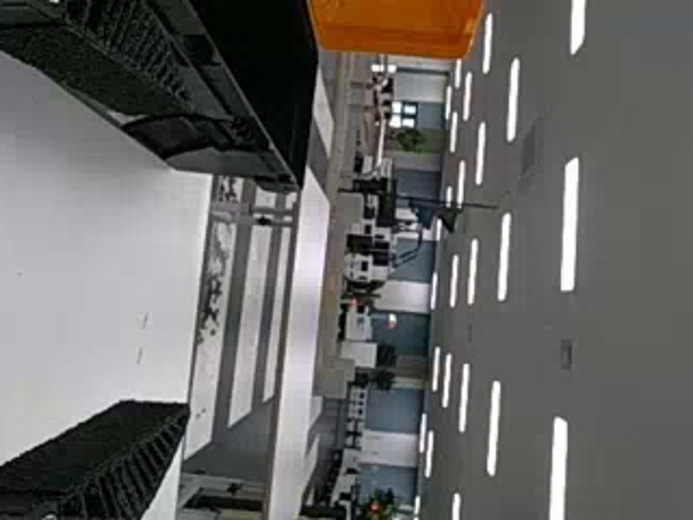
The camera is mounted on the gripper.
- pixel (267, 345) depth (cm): 411
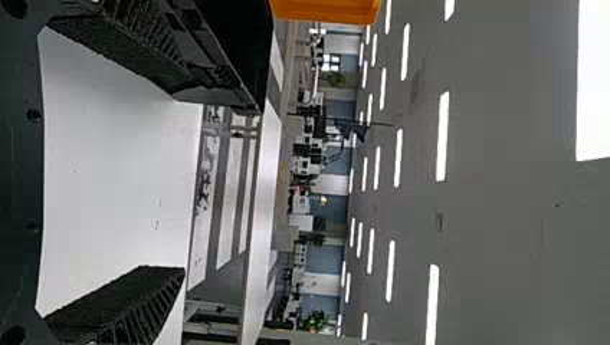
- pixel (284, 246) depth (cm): 686
